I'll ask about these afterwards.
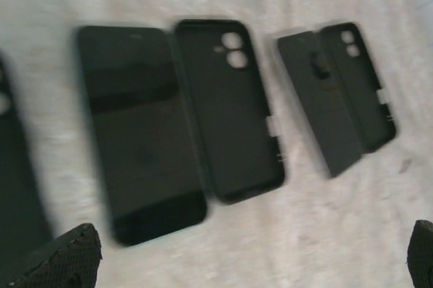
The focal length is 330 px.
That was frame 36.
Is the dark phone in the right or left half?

left

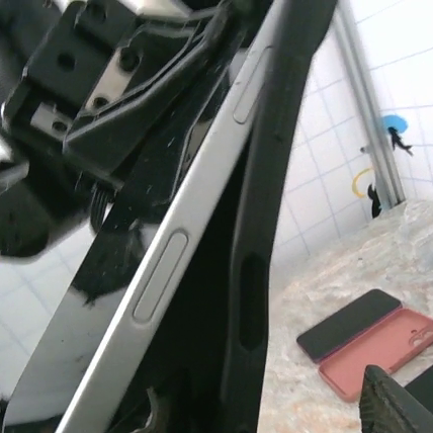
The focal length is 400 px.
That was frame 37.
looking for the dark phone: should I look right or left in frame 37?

right

